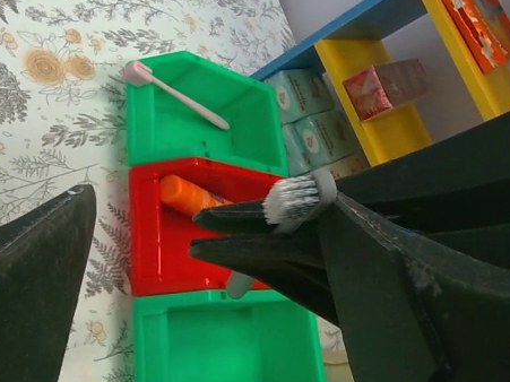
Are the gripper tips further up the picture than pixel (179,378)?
Yep.
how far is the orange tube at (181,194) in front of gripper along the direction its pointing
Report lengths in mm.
Around 147 millimeters to go.
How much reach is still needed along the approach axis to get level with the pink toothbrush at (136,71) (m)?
0.252 meters more.
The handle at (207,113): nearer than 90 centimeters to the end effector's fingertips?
yep
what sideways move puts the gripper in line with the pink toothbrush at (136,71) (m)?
For the pink toothbrush at (136,71): 0.072 meters to the left.
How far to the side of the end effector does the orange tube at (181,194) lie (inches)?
Around 1.0 inches to the left.
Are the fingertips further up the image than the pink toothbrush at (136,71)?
Nope.
